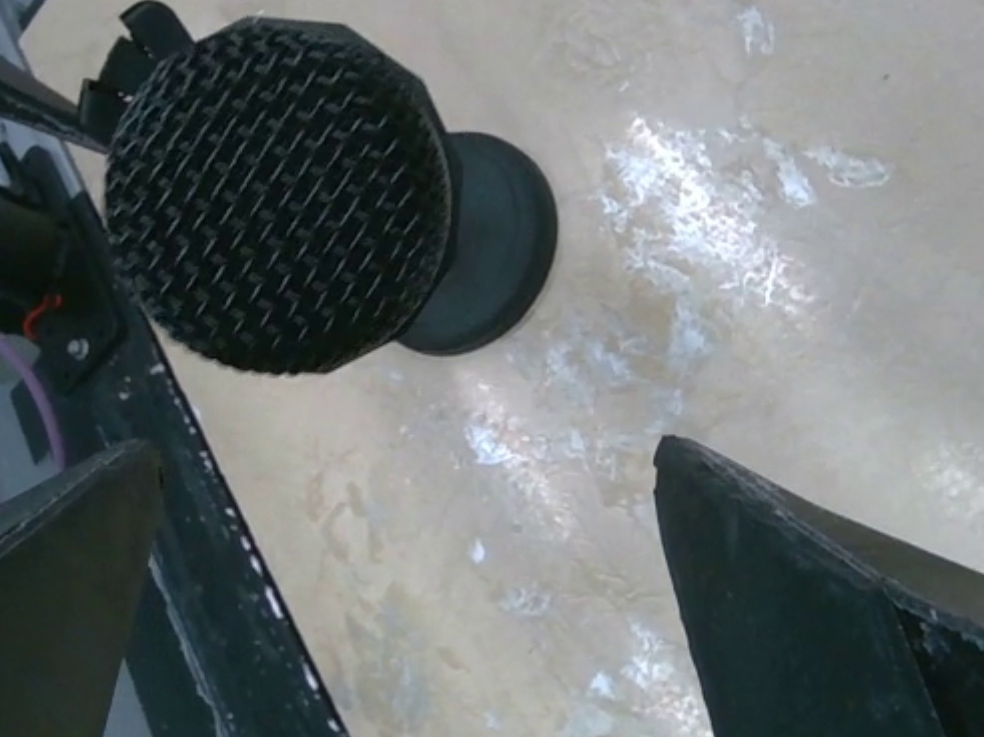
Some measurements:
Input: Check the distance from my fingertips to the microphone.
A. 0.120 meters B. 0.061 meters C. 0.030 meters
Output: B
